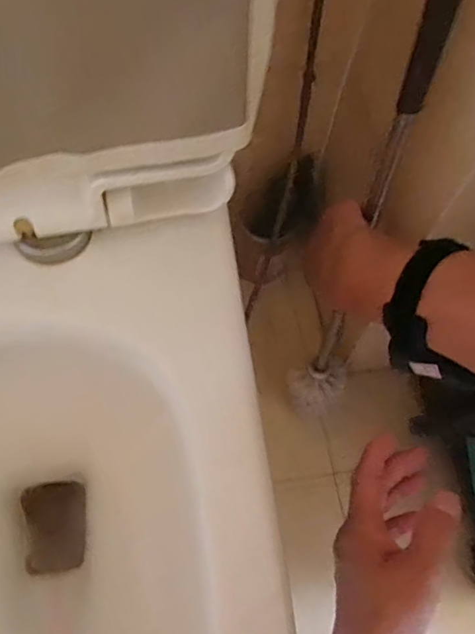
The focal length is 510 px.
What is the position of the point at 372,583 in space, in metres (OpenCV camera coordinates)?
(0.082, 0.164, 0.302)

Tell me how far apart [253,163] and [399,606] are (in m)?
0.512

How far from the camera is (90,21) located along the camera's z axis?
21.0 cm

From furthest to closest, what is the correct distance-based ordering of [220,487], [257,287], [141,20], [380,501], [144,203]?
[257,287]
[380,501]
[144,203]
[220,487]
[141,20]

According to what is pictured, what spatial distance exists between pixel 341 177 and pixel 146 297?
437 mm

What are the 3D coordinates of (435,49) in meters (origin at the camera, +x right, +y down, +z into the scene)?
(0.129, -0.172, 0.381)

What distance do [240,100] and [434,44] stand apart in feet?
0.639

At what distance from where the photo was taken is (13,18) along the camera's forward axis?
0.199 meters

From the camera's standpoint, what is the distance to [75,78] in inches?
8.91

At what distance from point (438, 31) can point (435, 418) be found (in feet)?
1.324

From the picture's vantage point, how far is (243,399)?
0.280 metres

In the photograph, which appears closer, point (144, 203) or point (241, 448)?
point (241, 448)

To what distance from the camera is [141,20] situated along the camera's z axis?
0.216m

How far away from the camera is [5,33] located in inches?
7.94

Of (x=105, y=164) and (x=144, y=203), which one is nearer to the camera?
(x=105, y=164)

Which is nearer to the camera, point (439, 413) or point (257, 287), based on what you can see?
point (439, 413)

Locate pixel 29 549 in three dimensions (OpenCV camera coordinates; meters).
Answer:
(-0.187, 0.211, 0.425)

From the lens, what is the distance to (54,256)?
0.310 metres

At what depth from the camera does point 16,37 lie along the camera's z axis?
8.04 inches

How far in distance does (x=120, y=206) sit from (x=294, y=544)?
0.498 m

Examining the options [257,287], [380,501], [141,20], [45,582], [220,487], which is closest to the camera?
[141,20]

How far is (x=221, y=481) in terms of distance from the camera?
0.847ft

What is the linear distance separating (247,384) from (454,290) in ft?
0.460
